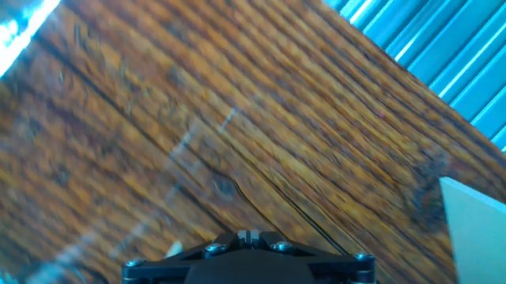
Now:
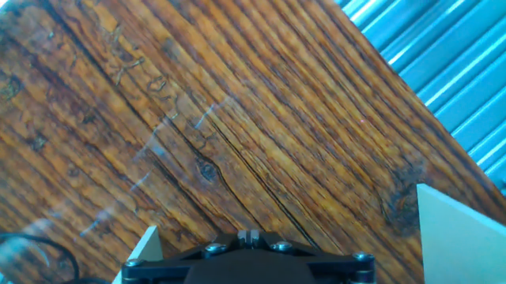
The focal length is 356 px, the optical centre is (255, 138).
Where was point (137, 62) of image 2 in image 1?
[145, 92]
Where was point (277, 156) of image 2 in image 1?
[292, 165]
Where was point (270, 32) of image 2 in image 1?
[271, 46]
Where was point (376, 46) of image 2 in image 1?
[380, 44]
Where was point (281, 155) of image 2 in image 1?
[297, 163]
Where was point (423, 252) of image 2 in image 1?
[453, 247]
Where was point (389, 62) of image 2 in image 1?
[395, 58]
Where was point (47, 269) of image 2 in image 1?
out of view
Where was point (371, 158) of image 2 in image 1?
[390, 156]
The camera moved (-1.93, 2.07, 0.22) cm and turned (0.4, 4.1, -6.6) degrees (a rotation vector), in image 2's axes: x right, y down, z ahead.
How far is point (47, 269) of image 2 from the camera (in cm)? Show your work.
In image 1: out of view, so can't triangulate
Depth by eye ≈ 51.7 cm
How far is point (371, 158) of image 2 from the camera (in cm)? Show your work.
In image 1: (390, 156)
Lens distortion: small
Corrected for the turn = (390, 156) rotated by (-0.4, -4.1, 6.6) degrees = (359, 172)
Shift in y = 172 − 158 = 14 px
Pixels from centre = 172 − 138 = 34 px
Depth = (focal length × move down − pixels from centre × move ahead) / shift = (356 × 2.07 − 34 × 0.22) / 14 = (736.92 − 7.48) / 14 = 729.44 / 14 = 52.1 cm
